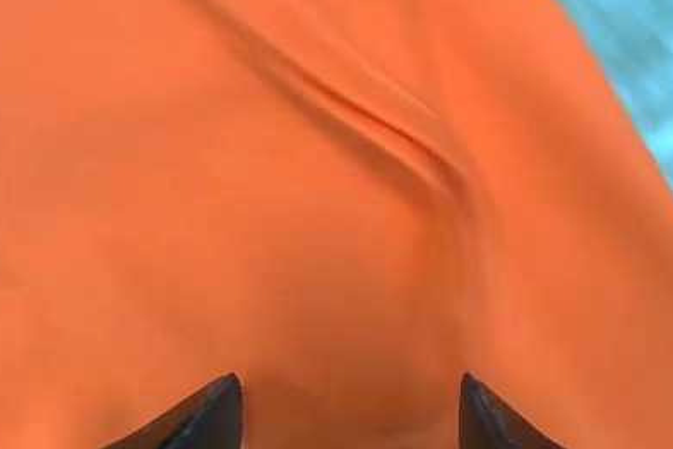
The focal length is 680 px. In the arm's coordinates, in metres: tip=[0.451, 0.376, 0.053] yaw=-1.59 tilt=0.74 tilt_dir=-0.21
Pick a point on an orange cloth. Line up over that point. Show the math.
Orange cloth: at (142, 149)
Going straight down, the gripper lands at: (334, 364)
Gap right in the picture ≈ -0.045 m
Gap up in the picture ≈ 0.054 m
Picture right, in the arm's axes = (cos(yaw), sin(yaw)) = (cos(-1.59), sin(-1.59)) = (-0.019, -1.000)
Picture up, in the arm's axes = (-sin(yaw), cos(yaw)) = (1.000, -0.019)
Move = gap right * picture right + gap up * picture up = -0.045 * (-0.019, -1.000) + 0.054 * (1.000, -0.019) = (0.055, 0.044) m
New position = tip + move = (0.451, 0.376) + (0.055, 0.044) = (0.506, 0.420) m
Length of the move = sqrt(0.055^2 + 0.044^2) = 0.070 m
Lined up before moving (within 0.02 m)? 0.070 >= 0.02, so no
